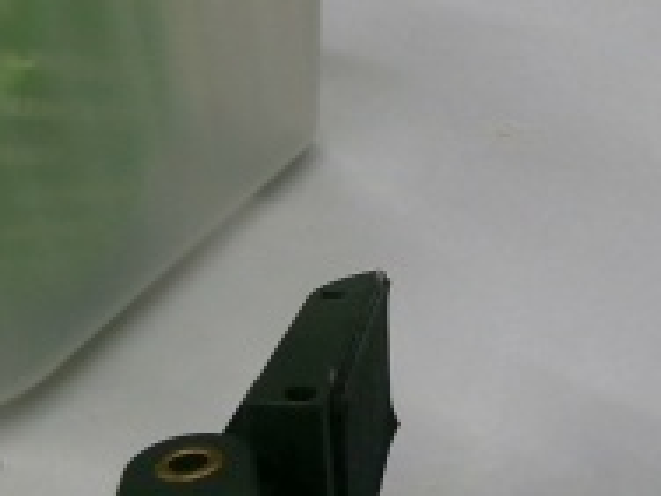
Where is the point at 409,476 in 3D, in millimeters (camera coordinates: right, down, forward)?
(15, 43, 140)

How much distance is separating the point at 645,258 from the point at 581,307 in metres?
0.03

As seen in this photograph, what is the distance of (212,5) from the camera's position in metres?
0.16

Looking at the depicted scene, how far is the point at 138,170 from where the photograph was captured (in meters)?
0.16

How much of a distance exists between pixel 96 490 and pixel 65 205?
0.05m

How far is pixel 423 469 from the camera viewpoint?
14.0 cm

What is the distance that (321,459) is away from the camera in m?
0.07

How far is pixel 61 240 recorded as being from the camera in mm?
151

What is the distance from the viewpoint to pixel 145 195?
0.547 ft

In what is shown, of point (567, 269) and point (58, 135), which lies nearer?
point (58, 135)

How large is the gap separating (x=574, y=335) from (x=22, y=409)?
11.4cm

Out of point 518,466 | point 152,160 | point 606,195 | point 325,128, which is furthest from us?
point 325,128

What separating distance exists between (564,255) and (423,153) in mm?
57

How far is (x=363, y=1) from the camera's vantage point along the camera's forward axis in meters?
0.31

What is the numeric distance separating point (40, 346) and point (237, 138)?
6.3cm

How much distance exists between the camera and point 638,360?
0.16 meters

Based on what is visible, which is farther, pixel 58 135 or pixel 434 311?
pixel 434 311

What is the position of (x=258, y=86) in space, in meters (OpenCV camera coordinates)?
(-0.016, -0.037, 0.187)

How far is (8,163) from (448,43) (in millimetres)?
178

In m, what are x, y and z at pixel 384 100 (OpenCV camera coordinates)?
(0.018, -0.046, 0.246)

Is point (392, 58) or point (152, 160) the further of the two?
point (392, 58)

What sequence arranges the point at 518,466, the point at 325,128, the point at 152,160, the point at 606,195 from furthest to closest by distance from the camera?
the point at 325,128, the point at 606,195, the point at 152,160, the point at 518,466

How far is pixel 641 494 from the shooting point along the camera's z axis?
131 mm
